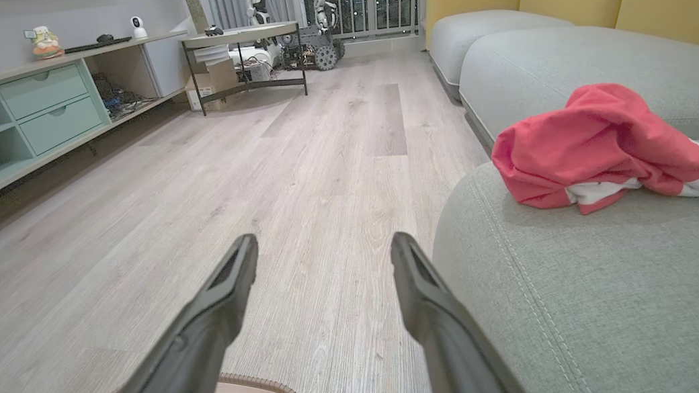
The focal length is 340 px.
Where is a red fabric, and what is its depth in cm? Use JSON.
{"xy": [601, 140], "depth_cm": 30.5}
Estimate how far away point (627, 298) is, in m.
0.254
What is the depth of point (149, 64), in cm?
207.4
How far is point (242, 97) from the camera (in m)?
2.690
